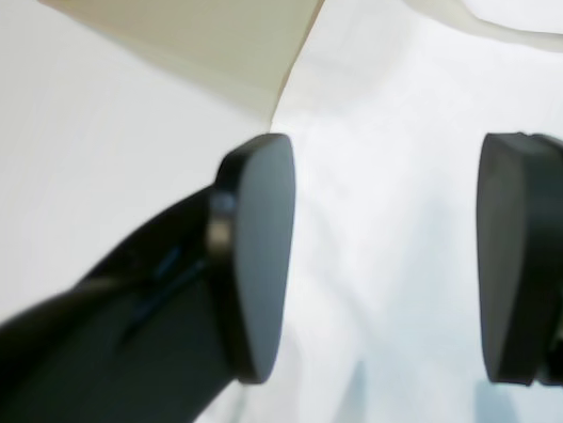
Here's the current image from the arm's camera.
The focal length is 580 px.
Is point (x=392, y=100) more distant from the camera than 10 centimetres? Yes or no?
yes
Tell me how far into the scene point (x=63, y=122) sits, measured from the camera. [centimeters]
24.5
Depth estimate for point (x=448, y=361), please. [centimeters]
20.1
Of point (x=126, y=104) and point (x=344, y=405), which lies nearer to the camera?
point (x=344, y=405)
Can you tell if point (x=466, y=41) is more than 40 centimetres away from the camera? Yes or no?
no
Work out how far point (x=248, y=71) is from the camera's viewpoint. [centimeters]
25.8
